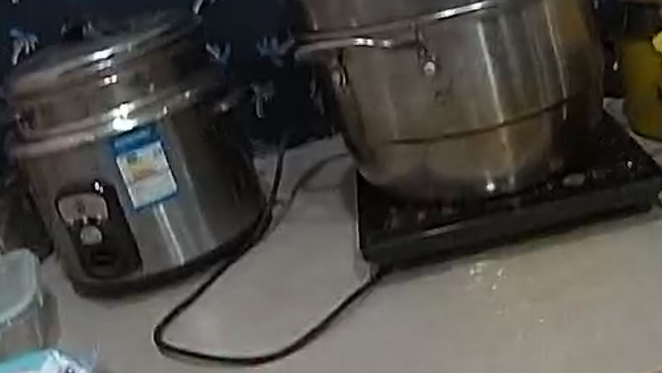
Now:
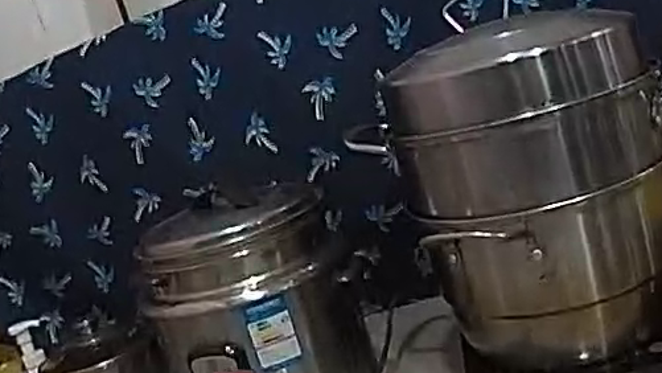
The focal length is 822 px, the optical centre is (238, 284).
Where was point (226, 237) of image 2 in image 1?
[93, 63]
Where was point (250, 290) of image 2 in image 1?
[120, 120]
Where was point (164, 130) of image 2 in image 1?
out of view
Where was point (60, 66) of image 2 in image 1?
out of view
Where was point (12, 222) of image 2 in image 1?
out of view
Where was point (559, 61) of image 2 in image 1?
out of view
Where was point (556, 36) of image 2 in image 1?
out of view
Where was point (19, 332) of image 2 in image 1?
out of view
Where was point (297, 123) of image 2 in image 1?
out of view
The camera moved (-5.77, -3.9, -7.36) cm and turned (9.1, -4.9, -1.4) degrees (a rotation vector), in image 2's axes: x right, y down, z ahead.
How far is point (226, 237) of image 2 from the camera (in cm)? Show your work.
Same point in image 1: (93, 63)
Lens distortion: too large to triangulate
Estimated depth ≈ 87.7 cm
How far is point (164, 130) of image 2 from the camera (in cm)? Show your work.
Same point in image 1: out of view, so can't triangulate
Estimated depth ≈ 113.0 cm
